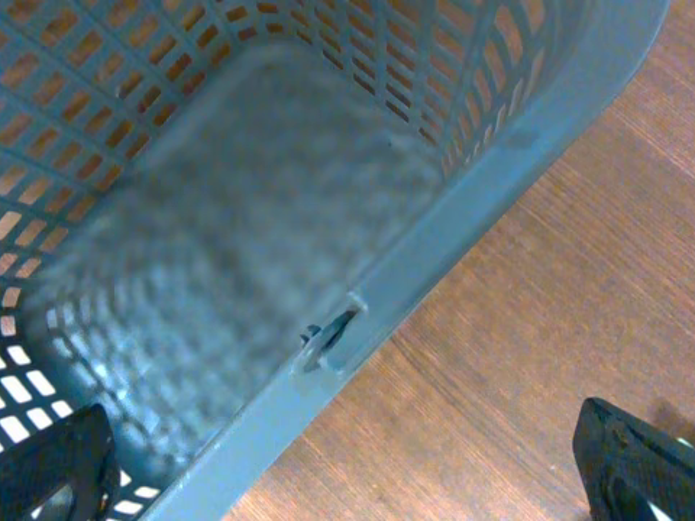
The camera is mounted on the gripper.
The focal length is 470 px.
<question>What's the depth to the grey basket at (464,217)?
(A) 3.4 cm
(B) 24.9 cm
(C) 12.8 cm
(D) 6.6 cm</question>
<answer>(C) 12.8 cm</answer>
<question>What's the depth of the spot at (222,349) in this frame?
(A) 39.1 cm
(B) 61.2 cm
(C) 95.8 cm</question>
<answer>(A) 39.1 cm</answer>
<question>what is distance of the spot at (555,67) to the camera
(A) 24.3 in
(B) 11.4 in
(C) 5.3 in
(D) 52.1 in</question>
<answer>(C) 5.3 in</answer>
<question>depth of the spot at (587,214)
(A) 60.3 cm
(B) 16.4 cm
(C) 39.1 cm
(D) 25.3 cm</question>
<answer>(C) 39.1 cm</answer>
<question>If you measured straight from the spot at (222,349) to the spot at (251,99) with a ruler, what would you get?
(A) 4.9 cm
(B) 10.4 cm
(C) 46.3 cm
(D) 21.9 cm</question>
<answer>(D) 21.9 cm</answer>
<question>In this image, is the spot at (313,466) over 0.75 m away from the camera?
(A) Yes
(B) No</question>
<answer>(B) No</answer>
